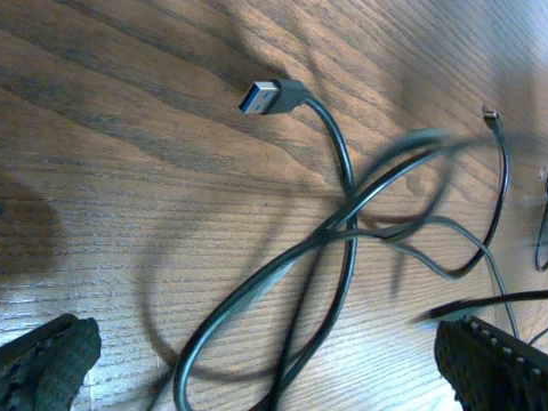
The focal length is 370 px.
How far in front of the tool tip does the blue-tipped USB plug @ (275, 96) sit along the tool axis, ignoring sideways offset in cm? No need to be exact. Format: JSON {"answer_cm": 8}
What left/right and up/down correction puts the blue-tipped USB plug @ (275, 96) dead ahead of the jaws in cm? No need to be exact. Format: JSON Count right and up as positive. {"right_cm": 0, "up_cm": 5}
